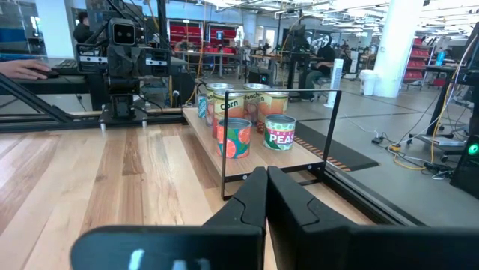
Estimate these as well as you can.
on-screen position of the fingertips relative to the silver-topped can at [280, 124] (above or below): below
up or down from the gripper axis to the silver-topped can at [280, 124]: down
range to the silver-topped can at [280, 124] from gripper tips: 39.7 centimetres
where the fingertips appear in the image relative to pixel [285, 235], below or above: above
